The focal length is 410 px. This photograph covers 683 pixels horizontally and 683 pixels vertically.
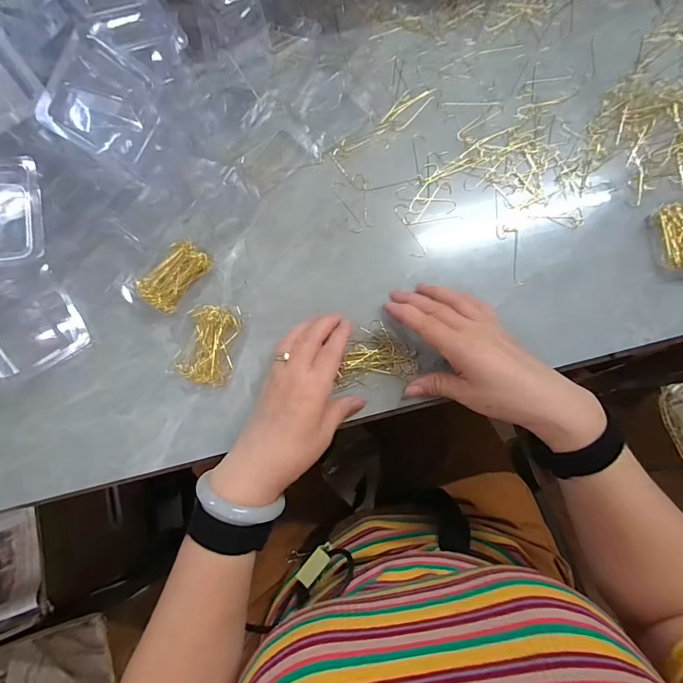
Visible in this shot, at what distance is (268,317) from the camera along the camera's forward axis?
39.4 cm

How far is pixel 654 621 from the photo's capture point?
0.308 m

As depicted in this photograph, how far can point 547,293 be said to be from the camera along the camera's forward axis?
39.8 cm

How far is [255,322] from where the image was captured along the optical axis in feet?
1.286

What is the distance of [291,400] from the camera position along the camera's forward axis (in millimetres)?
315

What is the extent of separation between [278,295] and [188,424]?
147 millimetres

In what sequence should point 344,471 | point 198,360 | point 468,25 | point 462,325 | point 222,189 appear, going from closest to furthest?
point 462,325 < point 198,360 < point 222,189 < point 468,25 < point 344,471

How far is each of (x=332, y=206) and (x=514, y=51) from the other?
305mm

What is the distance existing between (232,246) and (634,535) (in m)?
0.435

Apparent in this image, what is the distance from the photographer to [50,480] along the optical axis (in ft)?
1.185

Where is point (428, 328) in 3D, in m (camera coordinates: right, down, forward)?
(0.072, -0.010, 0.336)

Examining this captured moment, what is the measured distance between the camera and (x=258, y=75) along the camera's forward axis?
1.488 feet

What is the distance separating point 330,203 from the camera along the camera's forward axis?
0.427 meters

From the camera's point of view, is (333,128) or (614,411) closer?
(333,128)

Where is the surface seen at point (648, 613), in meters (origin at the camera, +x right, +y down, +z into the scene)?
(0.236, 0.209, 0.311)

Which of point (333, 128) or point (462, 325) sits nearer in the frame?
point (462, 325)

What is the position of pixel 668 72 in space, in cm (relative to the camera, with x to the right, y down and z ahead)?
(38.4, -31.6, 47.6)

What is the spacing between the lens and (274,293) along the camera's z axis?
0.401 m

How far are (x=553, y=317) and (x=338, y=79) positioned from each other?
13.85 inches

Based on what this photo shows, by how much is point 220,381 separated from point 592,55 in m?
0.564

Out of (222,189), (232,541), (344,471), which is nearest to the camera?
(232,541)

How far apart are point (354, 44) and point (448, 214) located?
24.4 centimetres

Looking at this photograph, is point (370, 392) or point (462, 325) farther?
point (370, 392)
